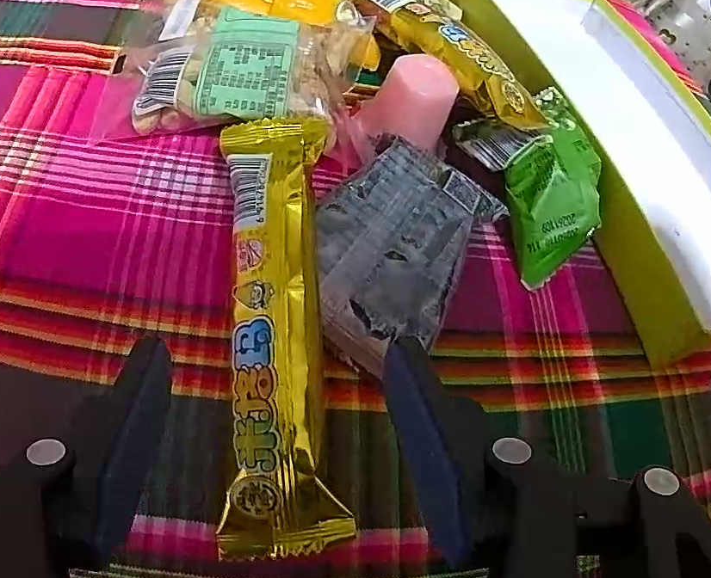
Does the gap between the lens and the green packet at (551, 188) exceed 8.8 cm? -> yep
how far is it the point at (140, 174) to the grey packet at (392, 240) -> 9.5 cm
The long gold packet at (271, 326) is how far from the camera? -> 13.9 cm
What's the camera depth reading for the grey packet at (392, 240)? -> 17.6 cm
